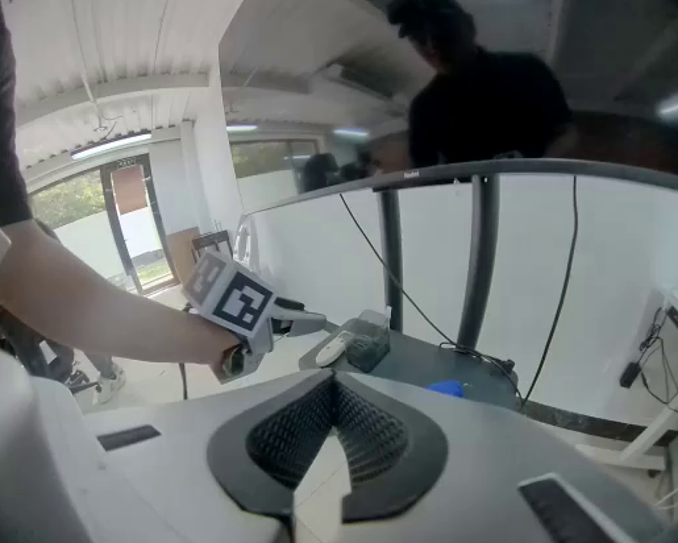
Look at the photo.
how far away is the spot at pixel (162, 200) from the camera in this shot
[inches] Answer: Measured from the camera, the spot at pixel (162, 200) is 111.6 in away.
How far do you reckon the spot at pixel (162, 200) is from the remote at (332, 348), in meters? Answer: The distance of the spot at pixel (162, 200) from the remote at (332, 348) is about 4.249 m.
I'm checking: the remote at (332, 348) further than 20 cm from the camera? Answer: Yes.
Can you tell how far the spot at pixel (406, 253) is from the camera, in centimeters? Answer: Looking through the camera, the spot at pixel (406, 253) is about 85.7 cm away.
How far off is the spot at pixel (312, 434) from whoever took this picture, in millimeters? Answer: Seen from the camera, the spot at pixel (312, 434) lies at a depth of 82 mm.
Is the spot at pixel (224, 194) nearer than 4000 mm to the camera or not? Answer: Yes.
